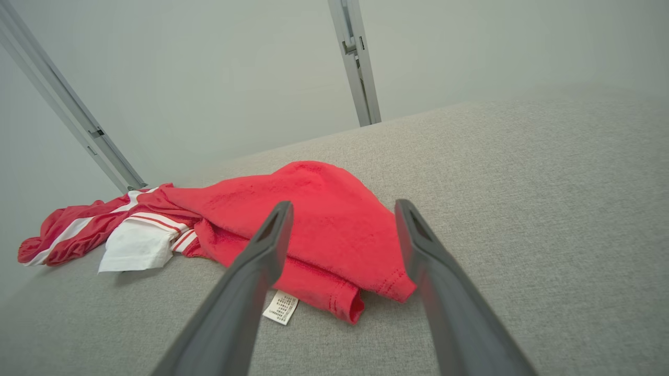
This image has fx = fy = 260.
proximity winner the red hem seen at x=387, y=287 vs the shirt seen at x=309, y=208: The red hem.
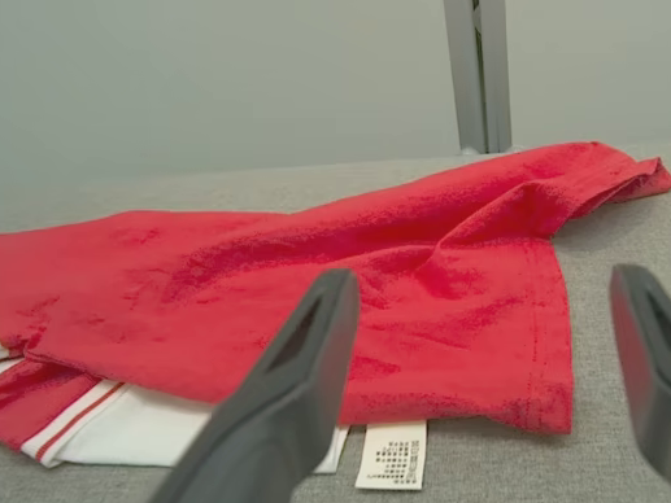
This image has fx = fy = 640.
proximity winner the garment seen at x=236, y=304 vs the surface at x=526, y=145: The garment seen at x=236, y=304.
